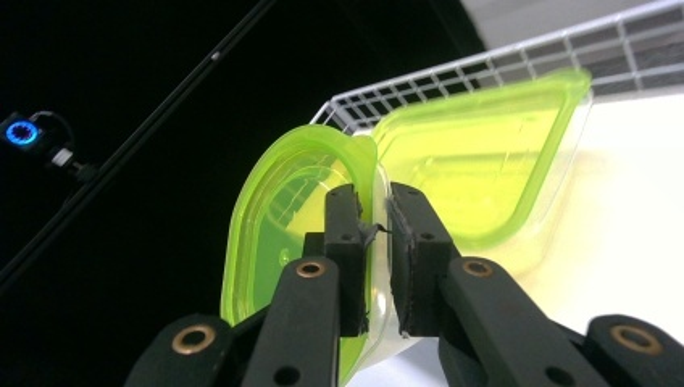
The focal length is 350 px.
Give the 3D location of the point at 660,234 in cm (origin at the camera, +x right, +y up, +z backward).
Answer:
(13.9, -1.8, -15.2)

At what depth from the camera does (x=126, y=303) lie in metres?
1.054

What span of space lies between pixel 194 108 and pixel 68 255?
1.781 feet

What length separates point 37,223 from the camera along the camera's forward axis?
0.929m

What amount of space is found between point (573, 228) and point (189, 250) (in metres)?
1.157

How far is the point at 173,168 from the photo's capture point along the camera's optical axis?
1.085m

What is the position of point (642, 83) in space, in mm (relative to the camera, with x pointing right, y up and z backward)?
(174, 64, -201)

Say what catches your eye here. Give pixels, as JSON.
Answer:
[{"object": "squarish yellow-green container", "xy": [476, 162]}]

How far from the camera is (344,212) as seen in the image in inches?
3.71

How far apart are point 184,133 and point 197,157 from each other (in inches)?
3.29

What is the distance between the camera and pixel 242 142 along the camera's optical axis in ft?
3.933

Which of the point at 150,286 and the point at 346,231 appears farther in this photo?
the point at 150,286

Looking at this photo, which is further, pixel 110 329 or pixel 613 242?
pixel 110 329

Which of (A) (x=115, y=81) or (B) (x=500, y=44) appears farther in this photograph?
(B) (x=500, y=44)

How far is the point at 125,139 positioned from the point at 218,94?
1.009ft

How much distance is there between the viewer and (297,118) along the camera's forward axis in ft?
4.272

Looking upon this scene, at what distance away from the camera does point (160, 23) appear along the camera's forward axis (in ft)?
3.398

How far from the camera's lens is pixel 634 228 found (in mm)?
160
